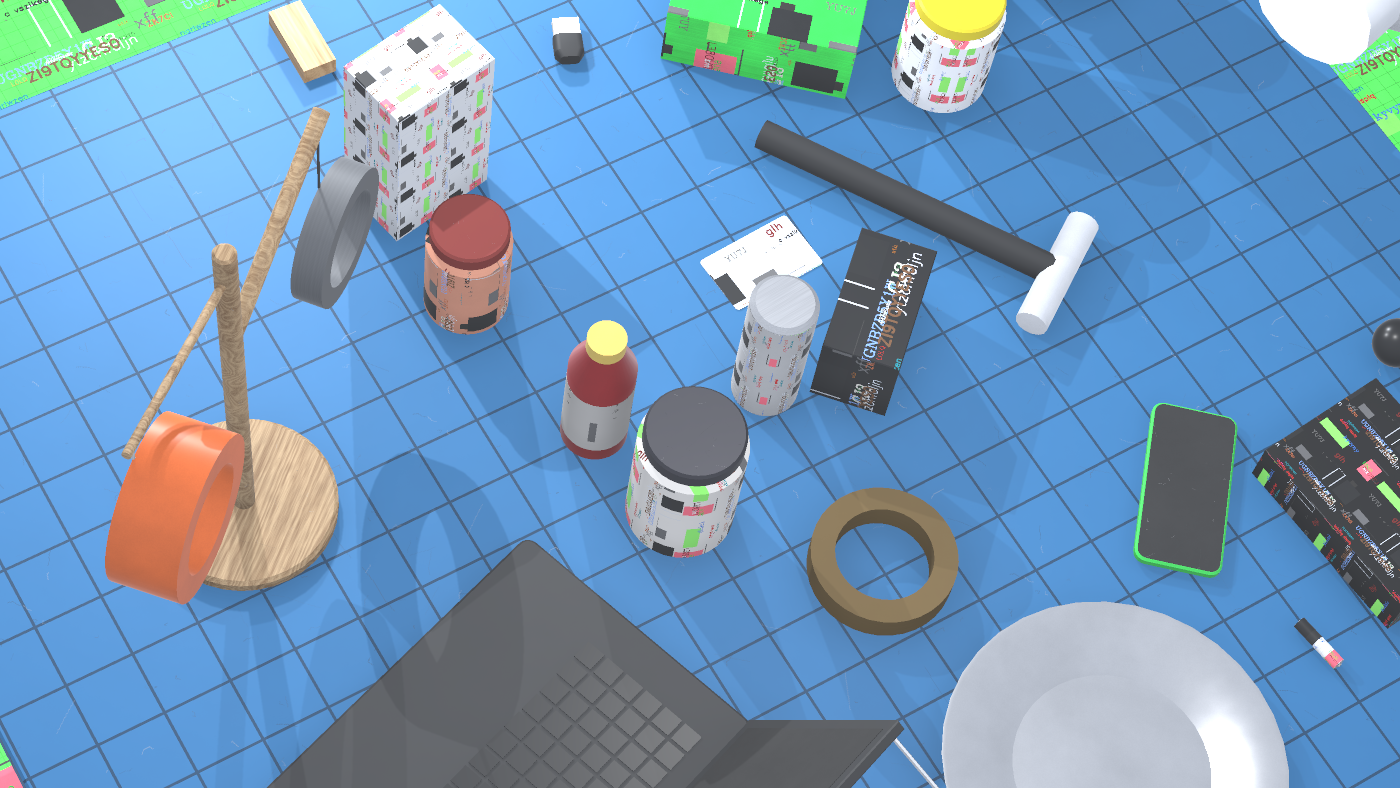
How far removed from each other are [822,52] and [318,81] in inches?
16.29

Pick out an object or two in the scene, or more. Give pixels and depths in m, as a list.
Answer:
- bottle [599,392]: 2.123 m
- can [774,344]: 2.145 m

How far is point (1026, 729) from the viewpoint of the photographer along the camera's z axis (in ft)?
7.005

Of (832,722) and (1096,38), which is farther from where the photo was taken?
(1096,38)

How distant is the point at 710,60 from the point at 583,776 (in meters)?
0.645

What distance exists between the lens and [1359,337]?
233.8cm

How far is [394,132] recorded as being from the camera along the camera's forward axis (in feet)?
7.087

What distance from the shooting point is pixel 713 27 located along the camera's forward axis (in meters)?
2.350

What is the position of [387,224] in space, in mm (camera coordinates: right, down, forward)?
(-248, -135, 2282)

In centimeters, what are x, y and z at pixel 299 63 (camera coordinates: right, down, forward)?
(-32.7, -27.0, 234.2)

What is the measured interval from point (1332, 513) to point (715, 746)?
516 mm

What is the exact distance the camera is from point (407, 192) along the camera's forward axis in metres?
2.238

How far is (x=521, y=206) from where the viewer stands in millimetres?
2317

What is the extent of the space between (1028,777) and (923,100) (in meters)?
0.594

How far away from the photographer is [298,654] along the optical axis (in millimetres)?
2109

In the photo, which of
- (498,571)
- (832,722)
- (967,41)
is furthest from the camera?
(967,41)

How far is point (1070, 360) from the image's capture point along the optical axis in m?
2.299

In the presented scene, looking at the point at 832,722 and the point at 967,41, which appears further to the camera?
the point at 967,41
